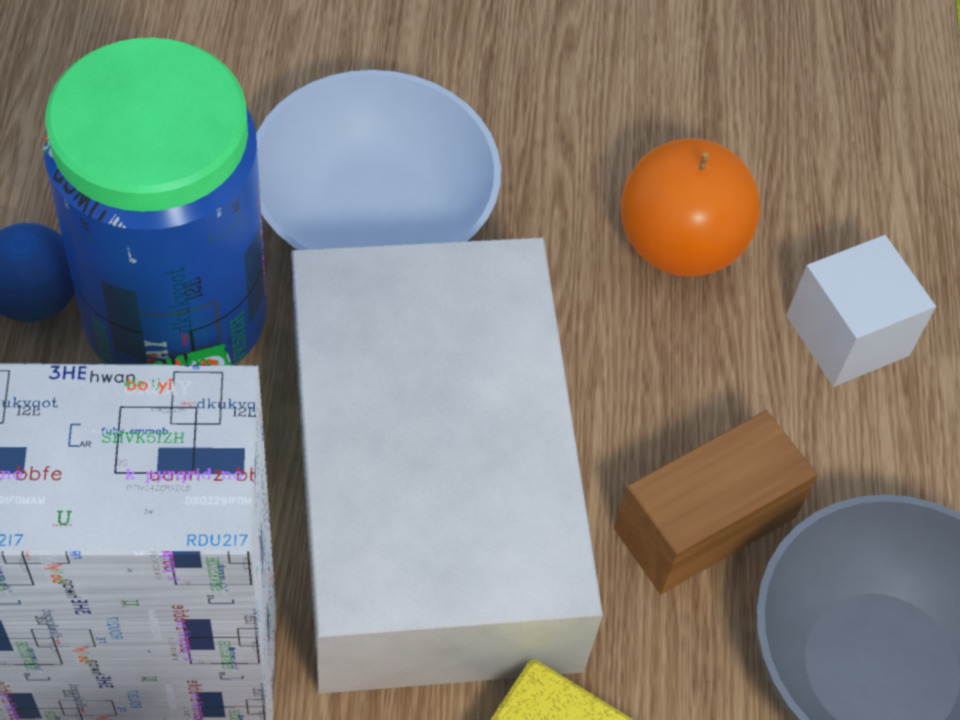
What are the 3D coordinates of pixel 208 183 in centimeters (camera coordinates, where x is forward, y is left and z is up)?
(64.4, 10.0, 6.5)

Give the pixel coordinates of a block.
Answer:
(713, 501)

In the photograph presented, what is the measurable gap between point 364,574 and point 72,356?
0.622 ft

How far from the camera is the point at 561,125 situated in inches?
33.14

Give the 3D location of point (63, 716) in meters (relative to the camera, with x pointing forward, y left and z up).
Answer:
(0.618, 0.147, -0.126)

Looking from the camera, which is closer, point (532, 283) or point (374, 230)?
point (532, 283)

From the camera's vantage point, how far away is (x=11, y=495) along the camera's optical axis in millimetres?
511

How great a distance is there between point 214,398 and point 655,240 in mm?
289

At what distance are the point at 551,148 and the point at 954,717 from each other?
1.048 ft

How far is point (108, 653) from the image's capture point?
22.40 inches

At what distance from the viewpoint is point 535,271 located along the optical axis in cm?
72.5

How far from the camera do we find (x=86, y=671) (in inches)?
22.91

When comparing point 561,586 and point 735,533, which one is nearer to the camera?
point 561,586

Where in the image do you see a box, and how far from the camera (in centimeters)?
(439, 466), 67.5 centimeters

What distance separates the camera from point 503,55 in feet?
2.828

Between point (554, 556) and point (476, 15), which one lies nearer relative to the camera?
point (554, 556)

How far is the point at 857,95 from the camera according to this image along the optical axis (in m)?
0.865

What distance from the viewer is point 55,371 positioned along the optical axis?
1.750 feet

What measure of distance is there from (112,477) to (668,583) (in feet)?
0.898
